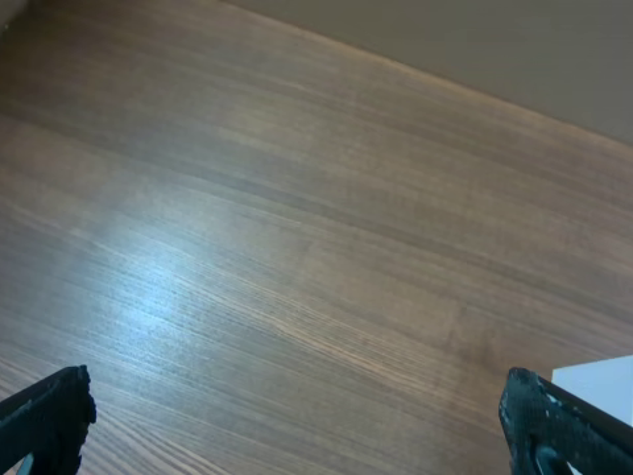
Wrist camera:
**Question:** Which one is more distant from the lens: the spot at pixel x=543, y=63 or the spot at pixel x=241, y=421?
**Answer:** The spot at pixel x=543, y=63.

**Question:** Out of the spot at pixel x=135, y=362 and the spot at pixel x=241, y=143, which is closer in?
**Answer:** The spot at pixel x=135, y=362.

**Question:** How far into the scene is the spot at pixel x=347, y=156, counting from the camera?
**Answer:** About 49.6 cm.

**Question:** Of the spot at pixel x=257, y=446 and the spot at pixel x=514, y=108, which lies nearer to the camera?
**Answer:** The spot at pixel x=257, y=446.

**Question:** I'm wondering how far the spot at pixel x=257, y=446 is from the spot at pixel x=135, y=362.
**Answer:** About 13.5 cm.

